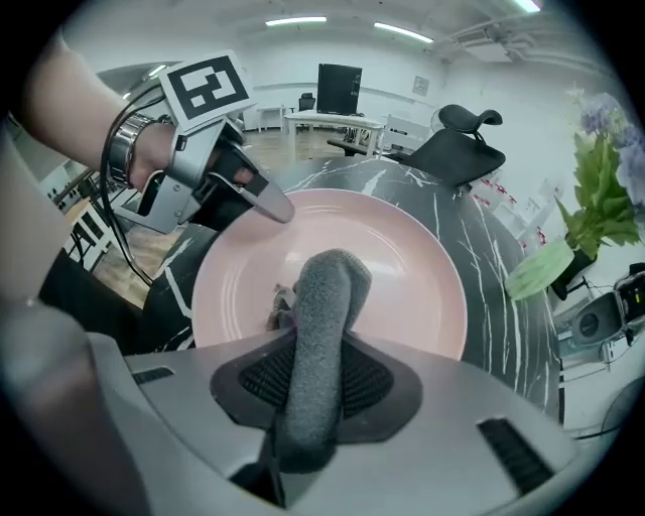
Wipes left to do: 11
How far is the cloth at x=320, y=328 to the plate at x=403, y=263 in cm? 13.2
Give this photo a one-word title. Plate
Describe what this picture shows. A gripper holds a grey cloth over a pink plate on a dark marbled table, while a second gripper worn on a person's hand reaches the plate's edge in an office-like room.
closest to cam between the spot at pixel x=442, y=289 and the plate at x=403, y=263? spot at pixel x=442, y=289
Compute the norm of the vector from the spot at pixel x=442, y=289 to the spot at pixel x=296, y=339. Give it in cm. 14.9
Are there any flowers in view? Yes, there are purple flowers with green leaves on the right.
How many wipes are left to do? There are 11 wipes left to do.
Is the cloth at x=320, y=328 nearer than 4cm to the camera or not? No.
